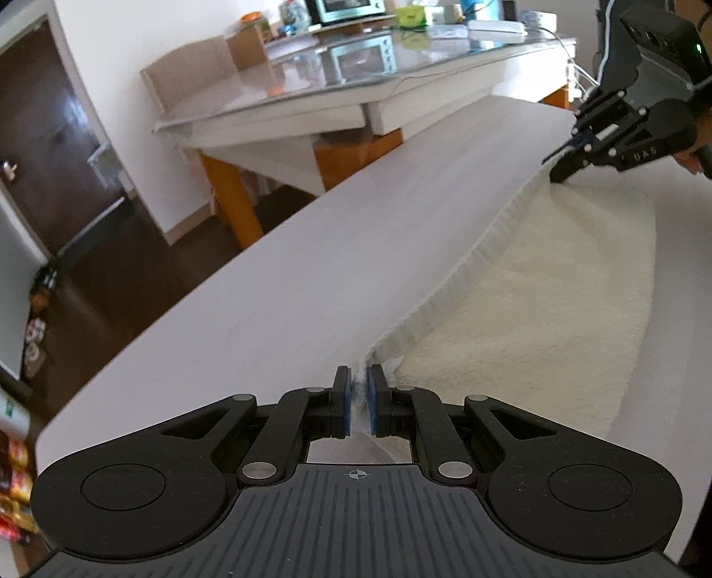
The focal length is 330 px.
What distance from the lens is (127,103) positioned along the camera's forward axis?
1093 millimetres

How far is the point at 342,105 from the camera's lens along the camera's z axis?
305 mm

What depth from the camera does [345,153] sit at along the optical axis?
1.168 feet

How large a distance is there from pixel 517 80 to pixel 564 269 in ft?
1.71

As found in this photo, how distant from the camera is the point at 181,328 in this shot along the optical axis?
0.792ft

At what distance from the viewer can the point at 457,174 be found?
304 millimetres

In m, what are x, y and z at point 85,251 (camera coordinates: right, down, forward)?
(-2.260, -0.355, 2.076)

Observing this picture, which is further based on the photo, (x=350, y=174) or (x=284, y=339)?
(x=350, y=174)

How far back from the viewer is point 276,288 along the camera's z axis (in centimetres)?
24.7

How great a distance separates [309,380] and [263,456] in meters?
0.12

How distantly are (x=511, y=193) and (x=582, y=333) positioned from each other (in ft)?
0.52

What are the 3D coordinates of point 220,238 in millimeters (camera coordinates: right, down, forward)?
(-675, -274, 1548)

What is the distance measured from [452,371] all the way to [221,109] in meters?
0.41

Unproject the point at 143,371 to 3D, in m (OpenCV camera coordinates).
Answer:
(-0.167, 0.061, 0.219)

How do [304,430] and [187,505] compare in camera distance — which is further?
[304,430]

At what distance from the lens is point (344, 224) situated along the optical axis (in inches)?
11.17

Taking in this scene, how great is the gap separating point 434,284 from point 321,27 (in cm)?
169.0

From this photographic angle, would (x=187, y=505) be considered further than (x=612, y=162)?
No

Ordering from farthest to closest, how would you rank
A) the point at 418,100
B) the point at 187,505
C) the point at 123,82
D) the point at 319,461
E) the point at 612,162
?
the point at 123,82, the point at 418,100, the point at 612,162, the point at 319,461, the point at 187,505

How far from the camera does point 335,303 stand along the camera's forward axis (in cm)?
22.3

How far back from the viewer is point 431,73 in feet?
1.06

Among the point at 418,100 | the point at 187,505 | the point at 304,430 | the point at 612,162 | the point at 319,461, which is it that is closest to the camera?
the point at 187,505

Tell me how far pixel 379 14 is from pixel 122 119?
4.822 ft
